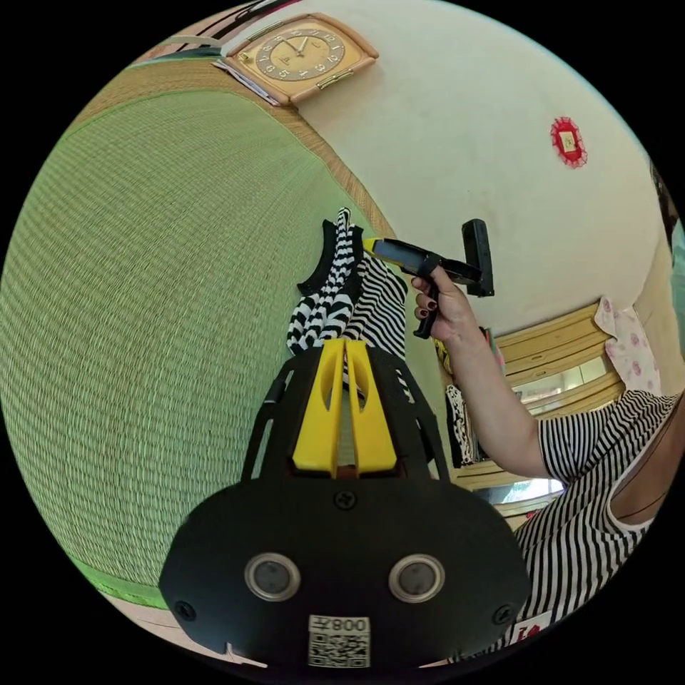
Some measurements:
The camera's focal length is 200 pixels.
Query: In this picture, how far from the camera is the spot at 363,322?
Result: It's roughly 29.7 cm from the lens.
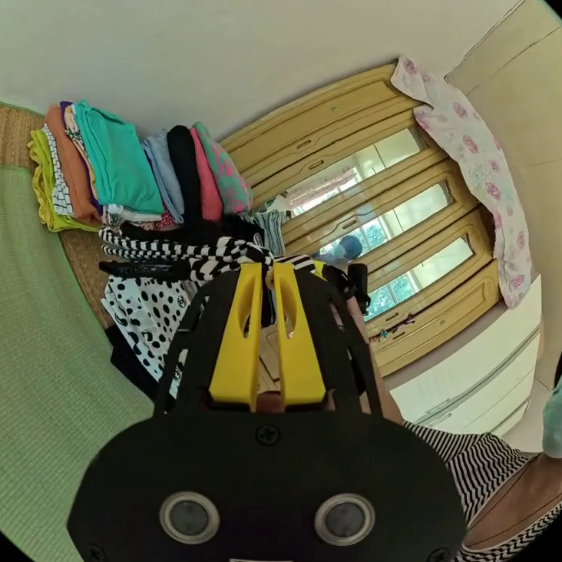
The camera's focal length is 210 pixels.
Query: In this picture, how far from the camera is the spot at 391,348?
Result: It's roughly 124.2 cm from the lens.
